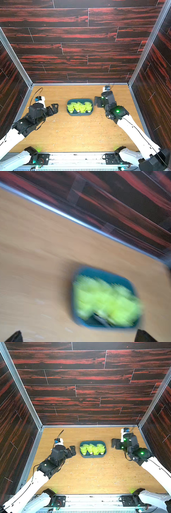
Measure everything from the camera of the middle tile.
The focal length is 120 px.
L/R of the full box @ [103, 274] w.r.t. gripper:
Right
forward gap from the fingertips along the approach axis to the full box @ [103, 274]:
28.5 centimetres
